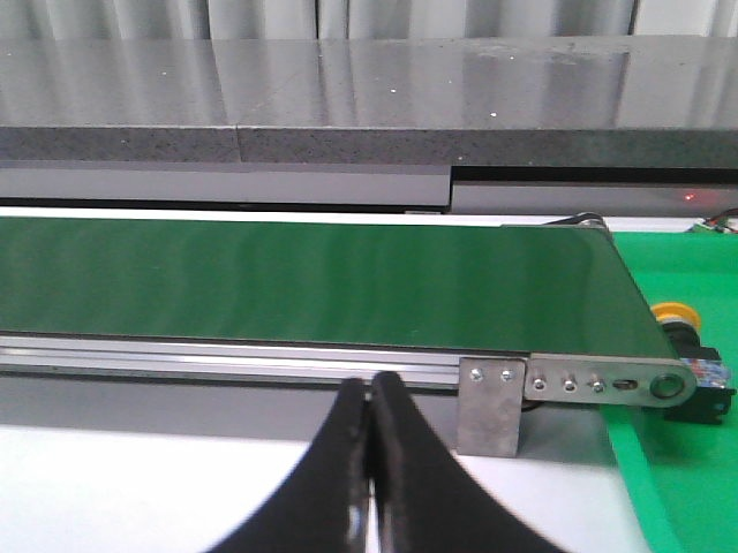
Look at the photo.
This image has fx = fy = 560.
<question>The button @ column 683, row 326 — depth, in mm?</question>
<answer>364 mm.</answer>
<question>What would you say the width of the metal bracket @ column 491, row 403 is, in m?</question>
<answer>It's about 0.033 m across.</answer>
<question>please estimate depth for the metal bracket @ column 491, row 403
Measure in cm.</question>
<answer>Maybe 29.9 cm.</answer>
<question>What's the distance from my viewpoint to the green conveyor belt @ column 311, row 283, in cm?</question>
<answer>I'd estimate 35.6 cm.</answer>
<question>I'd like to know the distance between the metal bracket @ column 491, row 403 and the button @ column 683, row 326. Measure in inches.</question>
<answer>Best guess: 6.1 in.</answer>
